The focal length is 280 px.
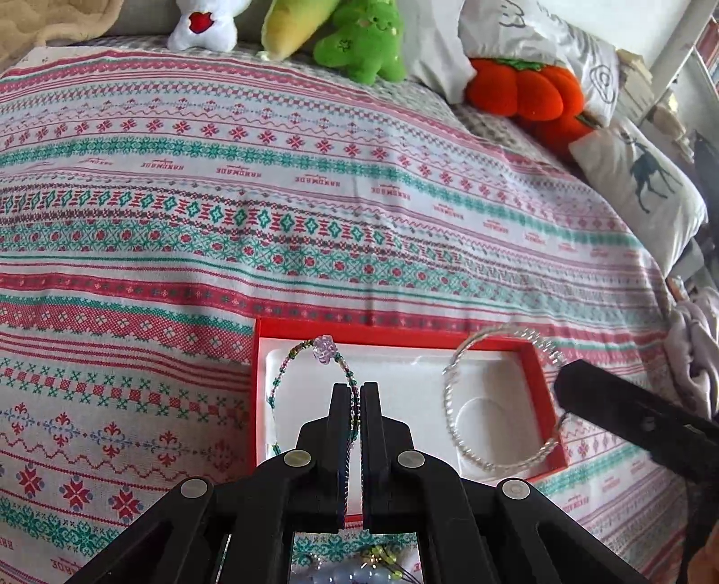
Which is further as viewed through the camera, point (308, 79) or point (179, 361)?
point (308, 79)

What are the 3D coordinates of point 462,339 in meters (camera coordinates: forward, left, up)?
(0.192, -0.062, -0.023)

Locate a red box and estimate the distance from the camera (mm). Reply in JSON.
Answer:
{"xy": [391, 331], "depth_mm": 174}

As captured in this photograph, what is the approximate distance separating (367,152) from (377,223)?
99 mm

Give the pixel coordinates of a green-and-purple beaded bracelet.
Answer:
(324, 348)

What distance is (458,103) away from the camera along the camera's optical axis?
66.7 centimetres

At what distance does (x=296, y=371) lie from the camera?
161 millimetres

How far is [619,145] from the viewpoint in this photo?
1.809 ft

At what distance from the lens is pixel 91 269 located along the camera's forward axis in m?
0.163

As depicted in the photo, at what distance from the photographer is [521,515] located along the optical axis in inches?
2.11

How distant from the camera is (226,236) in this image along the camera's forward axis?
0.701ft

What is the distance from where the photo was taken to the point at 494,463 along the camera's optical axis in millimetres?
171

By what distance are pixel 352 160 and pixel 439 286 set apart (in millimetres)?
155

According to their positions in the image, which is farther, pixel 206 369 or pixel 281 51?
pixel 281 51

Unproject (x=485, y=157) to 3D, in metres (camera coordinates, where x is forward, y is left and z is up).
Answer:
(0.398, -0.173, 0.198)

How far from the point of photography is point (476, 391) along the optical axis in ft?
0.637

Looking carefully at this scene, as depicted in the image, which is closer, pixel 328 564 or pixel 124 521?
pixel 124 521

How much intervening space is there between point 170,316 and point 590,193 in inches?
22.43

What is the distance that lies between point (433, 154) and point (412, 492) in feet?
1.213
